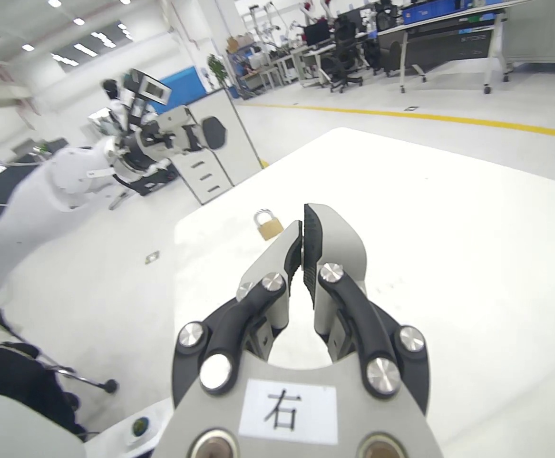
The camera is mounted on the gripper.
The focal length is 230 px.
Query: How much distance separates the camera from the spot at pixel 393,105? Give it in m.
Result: approx. 2.51 m
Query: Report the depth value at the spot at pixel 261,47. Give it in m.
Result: approx. 4.54 m
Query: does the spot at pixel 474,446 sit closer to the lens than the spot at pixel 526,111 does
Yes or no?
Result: yes
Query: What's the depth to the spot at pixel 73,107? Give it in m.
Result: approx. 4.19 m
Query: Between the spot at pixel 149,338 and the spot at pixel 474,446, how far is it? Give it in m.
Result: approx. 1.60 m
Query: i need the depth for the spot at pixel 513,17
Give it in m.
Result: approx. 1.83 m
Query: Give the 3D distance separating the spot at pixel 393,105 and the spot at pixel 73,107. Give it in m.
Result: approx. 5.65 m
